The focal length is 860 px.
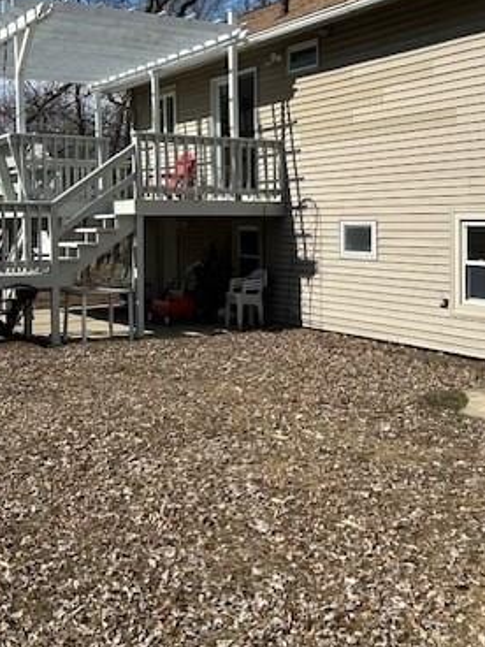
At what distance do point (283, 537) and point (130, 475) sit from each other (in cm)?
142

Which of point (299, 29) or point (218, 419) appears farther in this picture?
point (299, 29)

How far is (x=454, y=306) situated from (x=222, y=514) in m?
5.70

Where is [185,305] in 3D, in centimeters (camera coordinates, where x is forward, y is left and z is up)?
(1374, 91, 30)

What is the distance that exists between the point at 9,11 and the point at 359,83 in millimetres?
4724

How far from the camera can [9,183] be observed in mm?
12041

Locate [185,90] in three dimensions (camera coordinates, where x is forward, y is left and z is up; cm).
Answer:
(1558, 106, 429)

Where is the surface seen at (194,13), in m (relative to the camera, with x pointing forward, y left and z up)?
(32.06, 1.86, 11.87)

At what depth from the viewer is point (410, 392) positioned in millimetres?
7991

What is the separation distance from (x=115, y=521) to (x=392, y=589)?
1634 mm

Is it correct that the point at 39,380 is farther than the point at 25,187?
No

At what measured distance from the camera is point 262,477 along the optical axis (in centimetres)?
554

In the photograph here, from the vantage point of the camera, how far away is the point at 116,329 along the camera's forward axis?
12858 mm

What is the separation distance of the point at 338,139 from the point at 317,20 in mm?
1631

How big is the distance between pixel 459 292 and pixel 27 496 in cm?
601

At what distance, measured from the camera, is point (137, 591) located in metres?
3.96

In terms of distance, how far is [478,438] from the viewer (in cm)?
632

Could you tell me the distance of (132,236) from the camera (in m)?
12.0

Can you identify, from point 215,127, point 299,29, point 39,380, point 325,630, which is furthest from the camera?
point 215,127

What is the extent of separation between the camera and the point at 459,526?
462 cm

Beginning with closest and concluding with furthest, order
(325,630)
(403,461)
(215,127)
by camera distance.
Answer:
(325,630), (403,461), (215,127)

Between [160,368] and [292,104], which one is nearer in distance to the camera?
[160,368]

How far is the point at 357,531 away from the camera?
4583 mm
